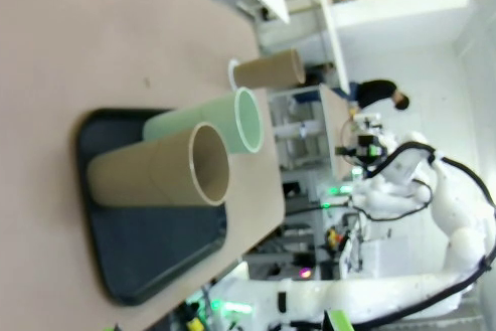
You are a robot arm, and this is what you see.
the taupe cup seen at column 181, row 168 how wide
Measure in inches. Leave out the unit.
2.8
The taupe cup seen at column 181, row 168 — real length? Measure in inches. Leave out the unit.
6.6
What is the distance between the green cup seen at column 232, row 113 and the taupe cup seen at column 181, row 168, measured point to point? Measure in inches. Leave out the unit.
5.4
camera to the green cup seen at column 232, row 113 distance pls
Measure in inches. Leave out the unit.
17.6
